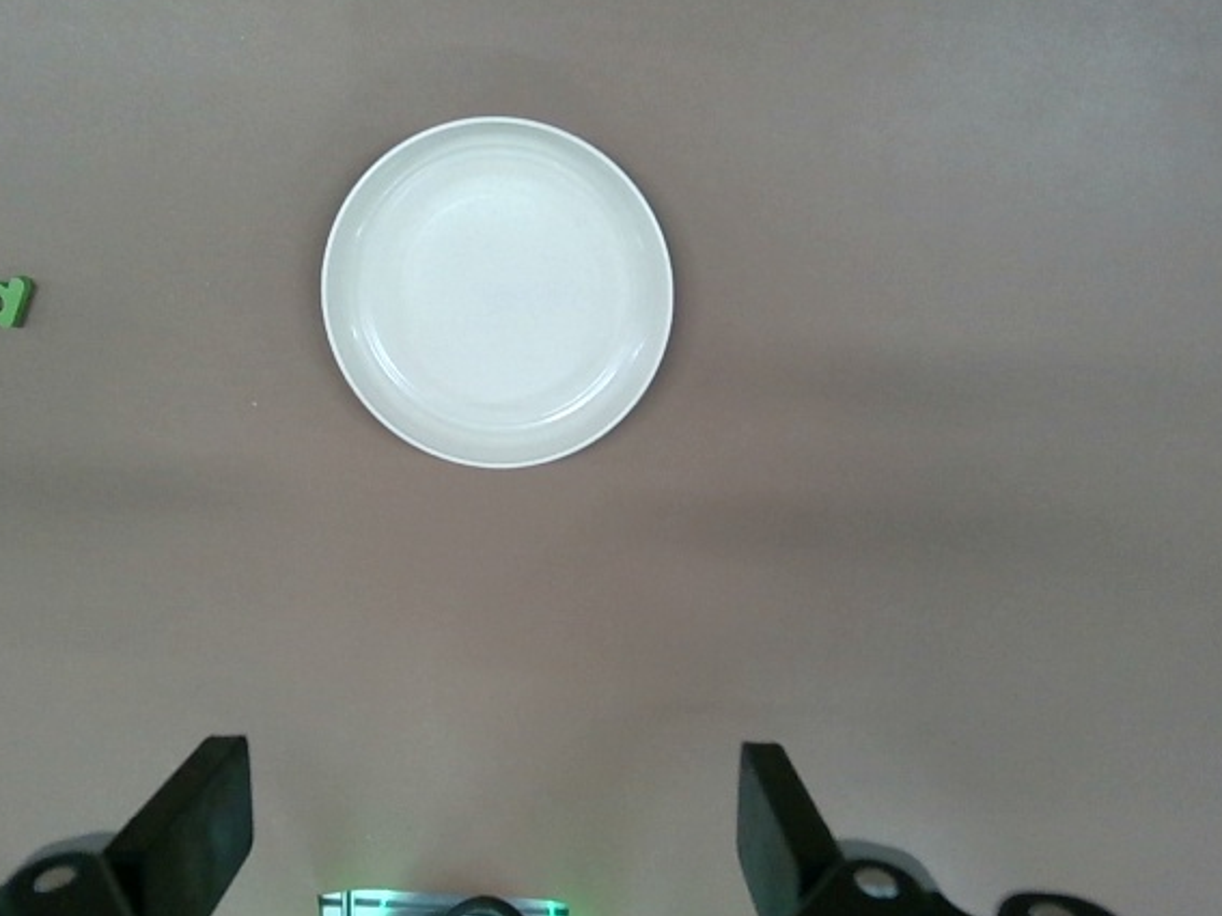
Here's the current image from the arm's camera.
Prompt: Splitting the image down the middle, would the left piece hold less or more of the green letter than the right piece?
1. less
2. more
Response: 2.

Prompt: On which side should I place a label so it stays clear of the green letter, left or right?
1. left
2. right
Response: 2.

